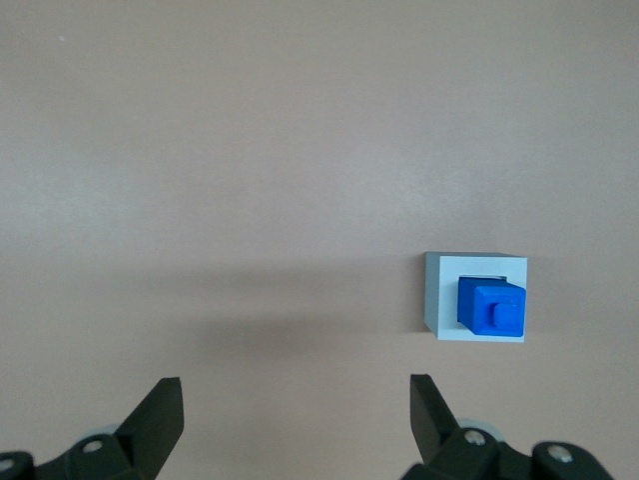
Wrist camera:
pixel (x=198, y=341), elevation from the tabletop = 0 cm
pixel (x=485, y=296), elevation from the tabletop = 13 cm
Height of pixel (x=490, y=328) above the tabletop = 13 cm
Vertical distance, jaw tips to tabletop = 34 cm
